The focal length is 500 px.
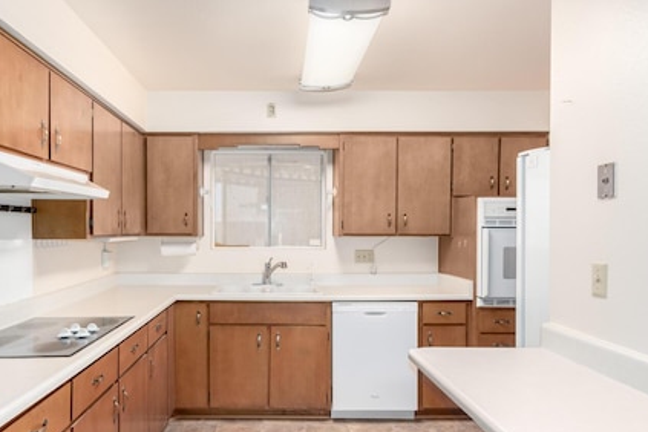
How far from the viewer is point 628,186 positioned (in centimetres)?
168

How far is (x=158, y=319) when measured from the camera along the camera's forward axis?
305cm

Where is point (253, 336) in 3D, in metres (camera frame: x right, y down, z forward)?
(-0.53, 0.90, 3.63)

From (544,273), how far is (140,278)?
3018 mm

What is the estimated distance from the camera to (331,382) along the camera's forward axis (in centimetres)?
365

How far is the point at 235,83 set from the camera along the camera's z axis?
3.84m

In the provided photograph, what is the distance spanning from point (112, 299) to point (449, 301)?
8.01ft

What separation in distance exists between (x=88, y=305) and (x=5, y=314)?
0.76 metres

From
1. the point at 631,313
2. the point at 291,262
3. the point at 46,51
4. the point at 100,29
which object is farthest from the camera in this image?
the point at 291,262

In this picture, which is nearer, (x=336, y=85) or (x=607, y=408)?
(x=607, y=408)

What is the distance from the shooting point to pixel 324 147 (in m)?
4.08

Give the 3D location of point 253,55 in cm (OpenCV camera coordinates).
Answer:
(-46, -102, 324)

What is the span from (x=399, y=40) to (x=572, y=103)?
52.9 inches

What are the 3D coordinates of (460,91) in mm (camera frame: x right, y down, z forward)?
(1076, -994, 4239)

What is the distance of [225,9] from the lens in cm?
257

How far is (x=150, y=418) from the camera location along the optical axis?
110 inches

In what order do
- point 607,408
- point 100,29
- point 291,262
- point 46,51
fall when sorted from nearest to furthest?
1. point 607,408
2. point 46,51
3. point 100,29
4. point 291,262

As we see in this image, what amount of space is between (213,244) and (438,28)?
2398 mm

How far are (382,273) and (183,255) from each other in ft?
5.59

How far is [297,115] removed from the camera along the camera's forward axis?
13.4 feet

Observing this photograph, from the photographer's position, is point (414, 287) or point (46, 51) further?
point (414, 287)

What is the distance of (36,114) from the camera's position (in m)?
2.08
